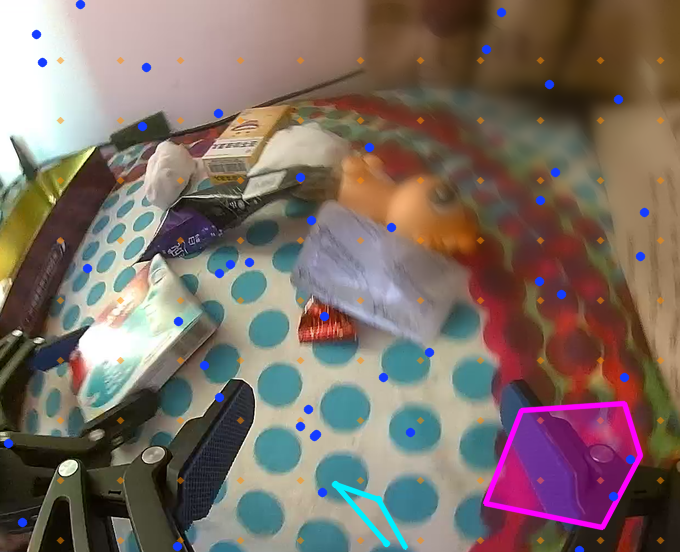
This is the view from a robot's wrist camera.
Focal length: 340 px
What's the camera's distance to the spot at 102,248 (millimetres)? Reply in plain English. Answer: Somewhere near 261 mm.
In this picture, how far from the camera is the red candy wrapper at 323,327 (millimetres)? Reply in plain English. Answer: Roughly 170 mm.
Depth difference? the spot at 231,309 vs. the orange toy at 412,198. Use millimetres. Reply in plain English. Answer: Looks like 31 mm.
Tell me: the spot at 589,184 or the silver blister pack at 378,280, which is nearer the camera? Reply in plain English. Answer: The silver blister pack at 378,280, it seems.
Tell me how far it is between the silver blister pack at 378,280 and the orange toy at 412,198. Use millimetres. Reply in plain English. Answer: Roughly 47 mm in a straight line.
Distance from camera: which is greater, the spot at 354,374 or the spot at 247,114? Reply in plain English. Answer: The spot at 247,114 is further away.
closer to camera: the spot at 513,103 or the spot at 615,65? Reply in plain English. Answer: It looks like the spot at 615,65 is nearer.
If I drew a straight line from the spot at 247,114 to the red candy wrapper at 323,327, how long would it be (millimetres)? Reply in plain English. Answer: Looks like 228 mm.
